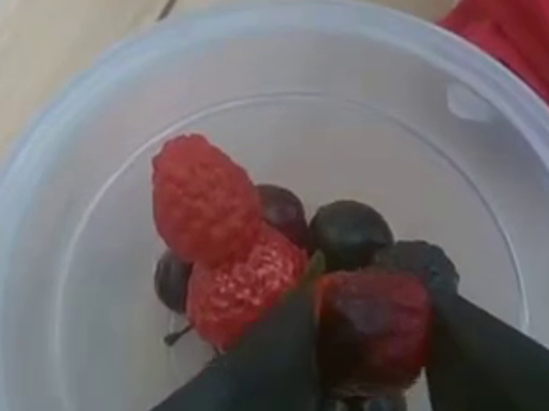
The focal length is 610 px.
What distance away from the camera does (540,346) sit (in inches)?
3.00

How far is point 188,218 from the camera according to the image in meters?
0.119

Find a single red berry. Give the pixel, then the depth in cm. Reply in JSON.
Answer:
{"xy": [371, 322], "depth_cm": 9.3}

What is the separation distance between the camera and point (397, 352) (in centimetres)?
9.2

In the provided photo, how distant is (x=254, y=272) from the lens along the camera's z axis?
12.2 centimetres

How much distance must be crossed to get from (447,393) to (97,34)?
167mm

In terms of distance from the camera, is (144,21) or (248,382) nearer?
(248,382)

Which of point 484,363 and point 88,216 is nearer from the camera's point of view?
point 484,363

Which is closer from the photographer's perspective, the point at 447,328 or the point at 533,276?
the point at 447,328

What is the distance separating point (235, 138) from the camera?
19.0cm

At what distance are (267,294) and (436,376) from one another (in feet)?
0.134

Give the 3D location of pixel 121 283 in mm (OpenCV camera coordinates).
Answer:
(-45, 23, 178)

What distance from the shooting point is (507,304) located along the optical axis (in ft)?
0.596

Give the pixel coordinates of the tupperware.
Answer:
(41,263)

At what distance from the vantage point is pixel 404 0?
0.703ft

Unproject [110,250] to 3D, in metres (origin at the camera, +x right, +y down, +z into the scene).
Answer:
(-0.048, 0.013, 0.180)

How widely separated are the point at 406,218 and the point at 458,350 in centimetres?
11.0

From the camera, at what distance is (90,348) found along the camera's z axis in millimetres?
173
